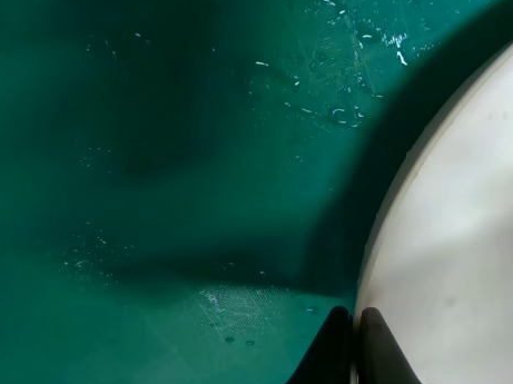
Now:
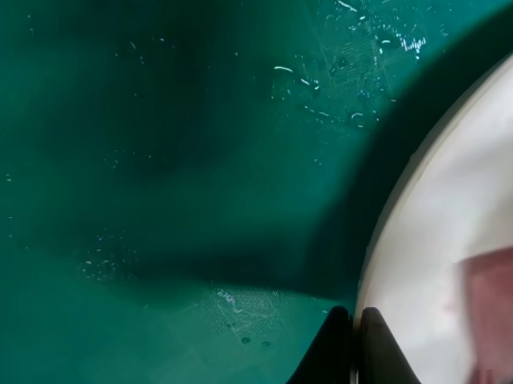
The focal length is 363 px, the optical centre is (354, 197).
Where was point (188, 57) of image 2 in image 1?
[164, 52]
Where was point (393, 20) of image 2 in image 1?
[373, 14]
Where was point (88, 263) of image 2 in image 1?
[65, 263]
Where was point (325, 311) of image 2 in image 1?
[311, 309]
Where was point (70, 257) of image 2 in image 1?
[46, 257]
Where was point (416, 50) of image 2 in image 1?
[397, 45]
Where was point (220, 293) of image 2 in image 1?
[202, 292]
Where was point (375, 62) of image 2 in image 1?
[356, 57]
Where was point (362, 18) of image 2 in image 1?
[341, 12]
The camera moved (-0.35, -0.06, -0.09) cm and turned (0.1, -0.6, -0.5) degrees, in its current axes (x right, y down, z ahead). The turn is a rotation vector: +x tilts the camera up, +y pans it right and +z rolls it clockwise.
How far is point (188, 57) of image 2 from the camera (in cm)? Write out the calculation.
Match in image 1: (164, 52)
Lens distortion: small
Without the rotation = (164, 52) rotated by (-0.1, 0.6, 0.5) degrees = (170, 52)
Disparity in x = 170 - 188 = -18 px
Pixels from centre = 170 - 354 = -184 px
Depth = (focal length * move right - pixels from centre * move ahead) / disparity = (363 * (-0.35) - (-184) * (-0.09)) / (-18) = (-127.05 - 16.56) / (-18) = -143.61 / (-18) = 8.0 cm
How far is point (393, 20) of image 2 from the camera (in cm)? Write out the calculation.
Match in image 1: (373, 14)
Lens distortion: small
Without the rotation = (373, 14) rotated by (-0.1, 0.6, 0.5) degrees = (378, 15)
Disparity in x = 378 - 393 = -15 px
Pixels from centre = 378 - 354 = 24 px
Depth = (focal length * move right - pixels from centre * move ahead) / disparity = (363 * (-0.35) - 24 * (-0.09)) / (-15) = (-127.05 - (-2.16)) / (-15) = -124.89 / (-15) = 8.3 cm
